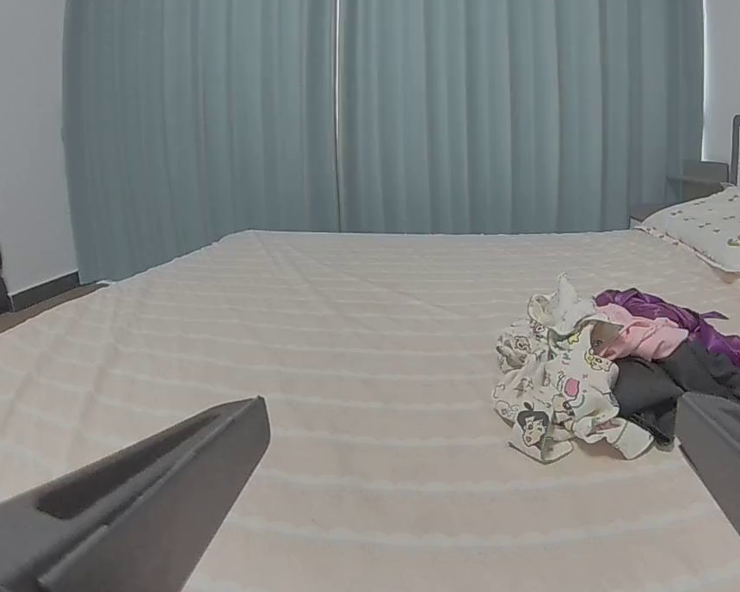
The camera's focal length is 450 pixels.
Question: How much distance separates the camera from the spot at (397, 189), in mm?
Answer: 1945

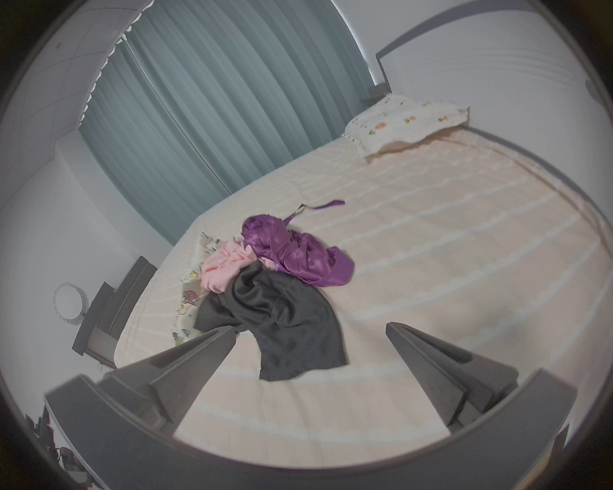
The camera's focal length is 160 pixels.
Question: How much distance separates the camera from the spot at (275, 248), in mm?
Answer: 315

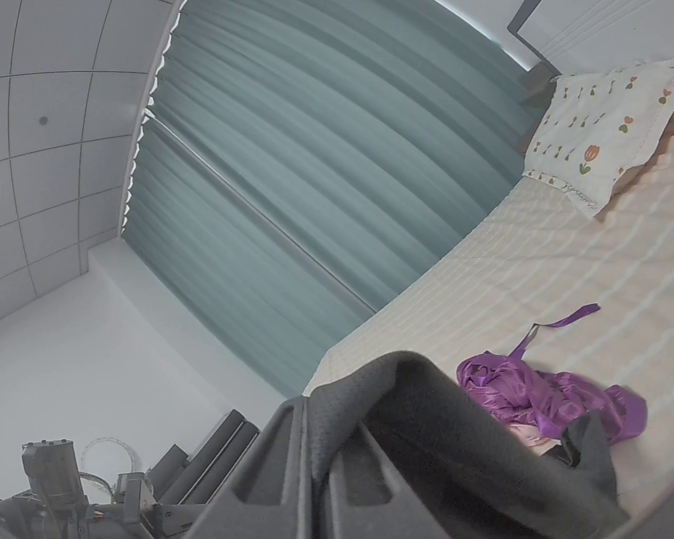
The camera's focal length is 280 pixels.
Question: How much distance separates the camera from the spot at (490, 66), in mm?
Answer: 1127

